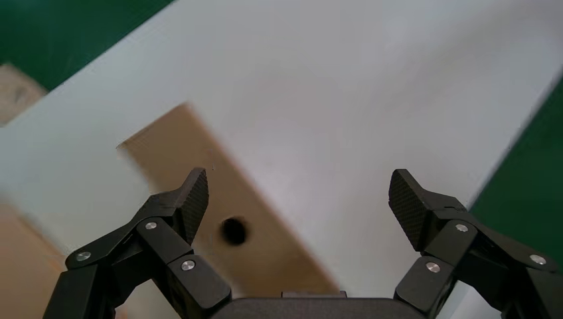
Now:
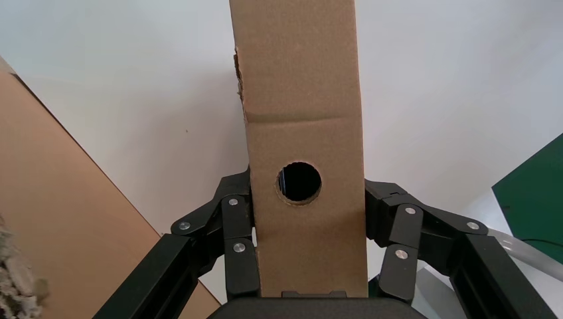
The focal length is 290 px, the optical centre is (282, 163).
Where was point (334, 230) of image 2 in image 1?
[294, 267]
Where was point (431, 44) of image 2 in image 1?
[368, 112]
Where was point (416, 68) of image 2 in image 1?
[362, 132]
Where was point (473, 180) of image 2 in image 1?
hidden
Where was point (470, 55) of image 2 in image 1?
[402, 113]
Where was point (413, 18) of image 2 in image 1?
[348, 96]
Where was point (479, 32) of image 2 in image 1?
[403, 96]
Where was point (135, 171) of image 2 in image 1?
hidden
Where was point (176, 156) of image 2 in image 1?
hidden
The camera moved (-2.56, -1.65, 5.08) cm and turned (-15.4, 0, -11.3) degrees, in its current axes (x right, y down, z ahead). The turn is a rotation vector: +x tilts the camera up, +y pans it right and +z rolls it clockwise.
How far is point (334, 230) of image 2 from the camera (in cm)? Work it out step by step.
Match in image 1: (294, 267)
Lens distortion: small
Without the rotation = (294, 267) rotated by (15.4, 0, 11.3) degrees = (281, 186)
Disparity in x = 281 − 334 = -53 px
Pixels from centre = 281 − 282 = -1 px
Depth = (focal length × move right − pixels from centre × move ahead) / disparity = (290 × (-2.56) − (-1) × 5.08) / (-53) = (-742.4 − (-5.08)) / (-53) = -737.32 / (-53) = 13.9 cm
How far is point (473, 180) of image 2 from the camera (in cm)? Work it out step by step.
Match in image 1: hidden, so can't triangulate
Depth by eye ≈ 36.8 cm
